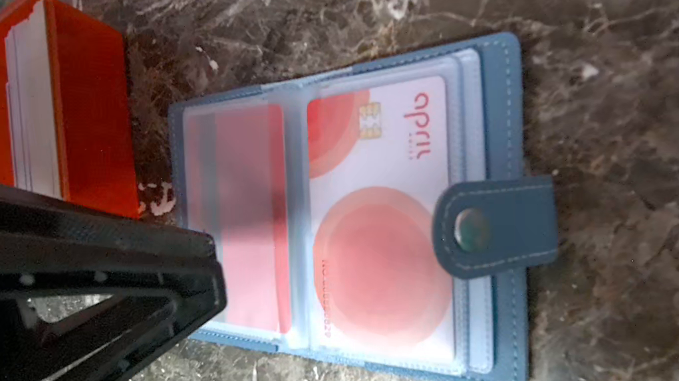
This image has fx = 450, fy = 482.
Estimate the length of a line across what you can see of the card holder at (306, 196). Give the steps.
Actual size ≈ 10.3 cm
Edge pixels: (344, 69), (390, 372)
Size in pixels = √((390 − 344)² + (372 − 69)²) = 306 px
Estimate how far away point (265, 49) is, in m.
0.191
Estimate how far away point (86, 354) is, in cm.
14.0
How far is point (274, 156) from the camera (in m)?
0.177
